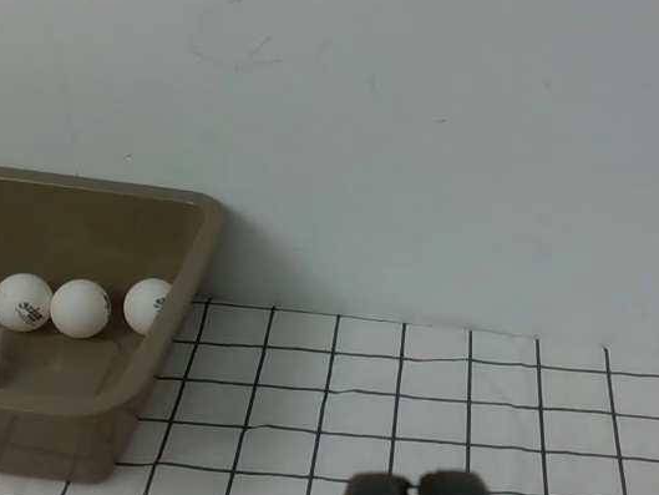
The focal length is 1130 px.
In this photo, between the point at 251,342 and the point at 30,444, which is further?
the point at 251,342

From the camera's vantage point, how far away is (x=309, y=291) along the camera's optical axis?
2.677 ft

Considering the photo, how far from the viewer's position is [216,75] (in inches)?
28.64

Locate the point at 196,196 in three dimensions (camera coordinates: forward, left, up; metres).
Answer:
(0.778, 0.091, 0.035)

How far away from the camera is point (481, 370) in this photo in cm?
77.2

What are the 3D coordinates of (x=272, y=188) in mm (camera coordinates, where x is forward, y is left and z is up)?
(771, 39, 40)

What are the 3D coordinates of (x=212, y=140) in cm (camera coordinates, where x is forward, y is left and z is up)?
(75.7, 7.8, 7.1)

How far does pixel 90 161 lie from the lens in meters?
0.789

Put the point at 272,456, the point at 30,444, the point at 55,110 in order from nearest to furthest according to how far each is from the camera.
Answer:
the point at 30,444 → the point at 272,456 → the point at 55,110

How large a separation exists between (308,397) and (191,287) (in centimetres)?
11.5

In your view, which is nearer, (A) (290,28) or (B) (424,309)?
(A) (290,28)

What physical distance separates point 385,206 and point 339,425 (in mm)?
150

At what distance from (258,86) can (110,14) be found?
102mm

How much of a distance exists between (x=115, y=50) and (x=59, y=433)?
9.79 inches

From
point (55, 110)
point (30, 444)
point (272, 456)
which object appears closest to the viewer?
point (30, 444)

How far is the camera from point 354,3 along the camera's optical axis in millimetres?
679

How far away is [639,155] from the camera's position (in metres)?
0.700

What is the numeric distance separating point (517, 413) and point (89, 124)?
0.345 m

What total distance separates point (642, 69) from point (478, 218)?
0.149 m

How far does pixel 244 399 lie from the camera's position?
74.5 cm

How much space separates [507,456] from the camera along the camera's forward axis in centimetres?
70.3

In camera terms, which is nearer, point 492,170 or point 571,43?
point 571,43

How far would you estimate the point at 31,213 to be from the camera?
2.629ft
